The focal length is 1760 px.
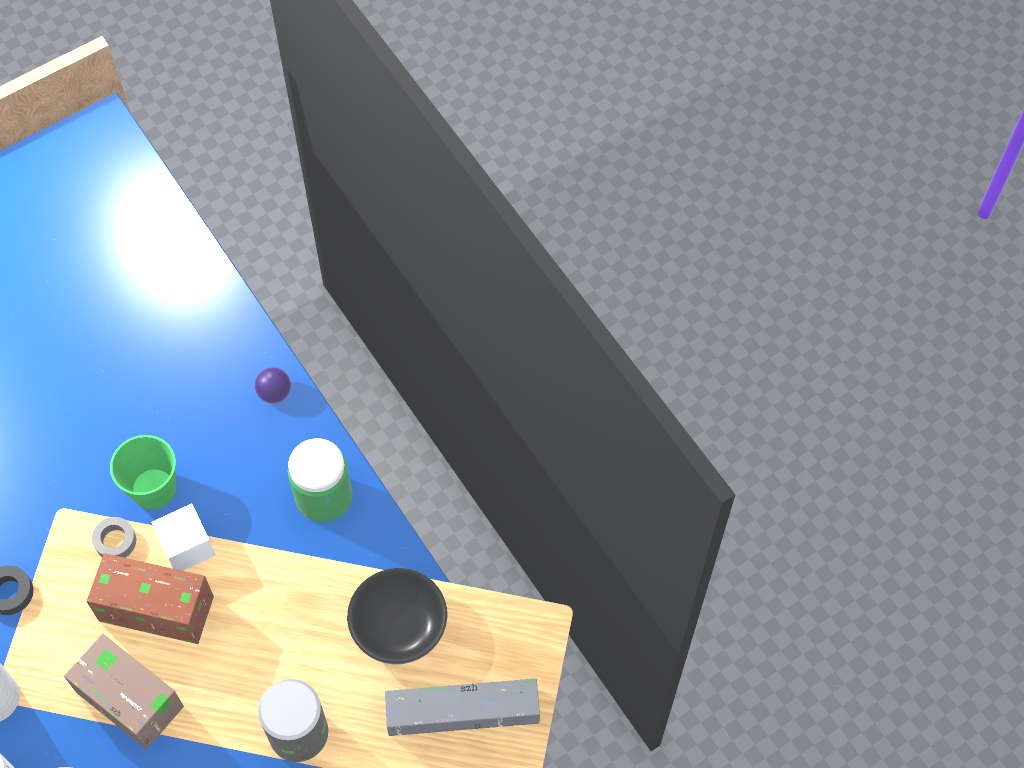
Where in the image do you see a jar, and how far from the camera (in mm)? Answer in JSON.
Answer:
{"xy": [320, 480], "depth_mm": 2208}

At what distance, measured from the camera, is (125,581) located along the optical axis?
218.5 centimetres

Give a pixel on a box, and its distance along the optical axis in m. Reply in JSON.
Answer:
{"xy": [150, 598], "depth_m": 2.175}

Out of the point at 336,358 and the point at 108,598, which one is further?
the point at 336,358

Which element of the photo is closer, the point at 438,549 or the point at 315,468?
the point at 315,468

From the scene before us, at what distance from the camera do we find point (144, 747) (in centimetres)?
216.0

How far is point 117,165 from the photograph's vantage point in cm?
255.0

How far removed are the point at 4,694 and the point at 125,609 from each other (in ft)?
0.574

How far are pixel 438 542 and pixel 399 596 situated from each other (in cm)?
96.9

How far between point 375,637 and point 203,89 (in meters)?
1.780

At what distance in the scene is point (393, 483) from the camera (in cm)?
327.4

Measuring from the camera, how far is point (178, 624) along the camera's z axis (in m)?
2.168

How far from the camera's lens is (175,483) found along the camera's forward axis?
230.1 centimetres

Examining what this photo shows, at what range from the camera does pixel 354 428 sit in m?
3.324

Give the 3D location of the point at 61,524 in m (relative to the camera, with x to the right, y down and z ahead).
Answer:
(-0.589, 0.184, 2.301)

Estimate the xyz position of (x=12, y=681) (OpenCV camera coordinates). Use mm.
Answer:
(-616, 367, 2173)

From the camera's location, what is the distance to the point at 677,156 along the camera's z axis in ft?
11.809

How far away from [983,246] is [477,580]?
122.4 cm
